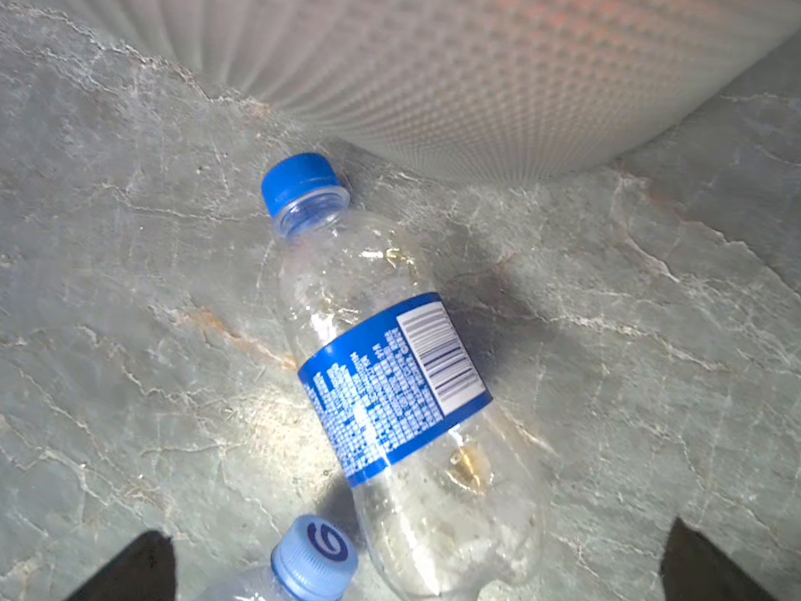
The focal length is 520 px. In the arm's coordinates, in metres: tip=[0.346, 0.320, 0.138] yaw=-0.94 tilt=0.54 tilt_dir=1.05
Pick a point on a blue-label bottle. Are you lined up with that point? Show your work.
Blue-label bottle: at (395, 389)
Going straight down, the gripper lands at: (464, 437)
Offset right in the picture ≈ -0.022 m
Offset up in the picture ≈ 0.015 m
Picture right, in the arm's axes = (cos(yaw), sin(yaw)) = (cos(-0.94), sin(-0.94)) = (0.590, -0.808)
Picture up, in the arm's axes = (-sin(yaw), cos(yaw)) = (0.808, 0.590)
Move = offset right × picture right + offset up × picture up = -0.022 × (0.590, -0.808) + 0.015 × (0.808, 0.590) = (-0.001, 0.027) m
Target = tip + move = (0.346, 0.320) + (-0.001, 0.027) = (0.345, 0.347) m
Distance to move = √((-0.001)² + 0.027²) = 0.027 m
Lined up (within 0.02 m)? 0.027 ≥ 0.02, so no
